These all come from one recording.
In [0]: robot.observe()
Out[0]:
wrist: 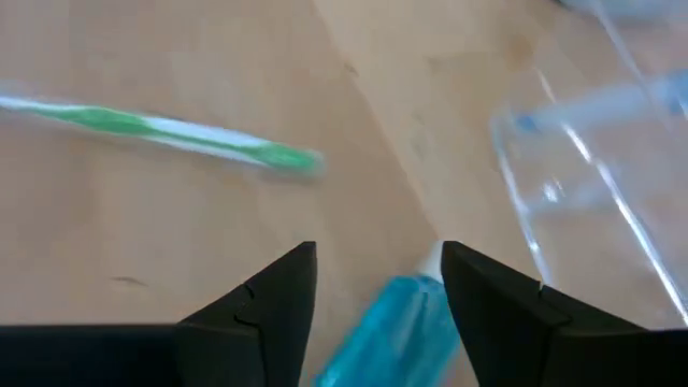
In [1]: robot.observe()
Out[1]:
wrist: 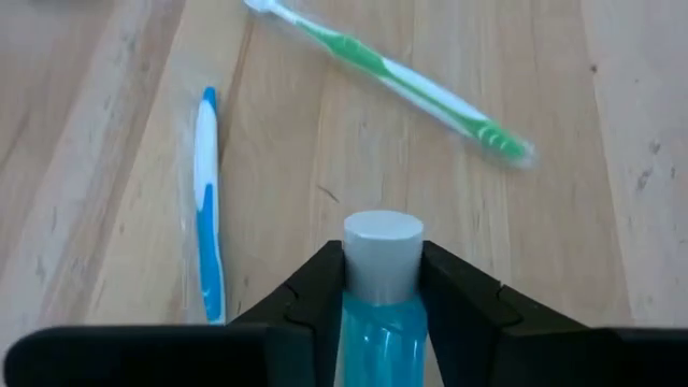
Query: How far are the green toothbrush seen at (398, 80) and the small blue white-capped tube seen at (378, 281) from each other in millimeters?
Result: 119 mm
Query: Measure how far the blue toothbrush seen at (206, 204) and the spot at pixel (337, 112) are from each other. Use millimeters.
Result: 79 mm
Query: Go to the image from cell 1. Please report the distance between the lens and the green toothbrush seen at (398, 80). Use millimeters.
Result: 176 mm
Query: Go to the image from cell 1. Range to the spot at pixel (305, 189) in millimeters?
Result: 168 mm
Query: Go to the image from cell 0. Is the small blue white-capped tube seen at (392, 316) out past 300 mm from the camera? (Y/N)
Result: N
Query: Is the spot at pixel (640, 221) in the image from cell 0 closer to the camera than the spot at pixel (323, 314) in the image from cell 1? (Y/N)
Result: N
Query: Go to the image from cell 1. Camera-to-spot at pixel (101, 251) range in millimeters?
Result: 164 mm
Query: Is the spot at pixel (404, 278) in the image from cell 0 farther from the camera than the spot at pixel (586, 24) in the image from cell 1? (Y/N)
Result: N
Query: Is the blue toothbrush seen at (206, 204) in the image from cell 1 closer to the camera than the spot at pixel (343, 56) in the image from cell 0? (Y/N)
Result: Y
